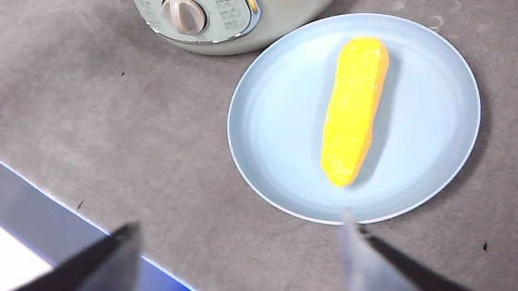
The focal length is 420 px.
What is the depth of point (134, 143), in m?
0.42
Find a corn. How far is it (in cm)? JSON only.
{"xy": [362, 66], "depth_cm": 33.8}
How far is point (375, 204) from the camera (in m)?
0.32
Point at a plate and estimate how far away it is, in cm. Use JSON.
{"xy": [427, 116], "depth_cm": 34.0}
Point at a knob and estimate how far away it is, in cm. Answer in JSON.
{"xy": [186, 15], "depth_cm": 35.7}
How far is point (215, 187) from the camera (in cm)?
37.2
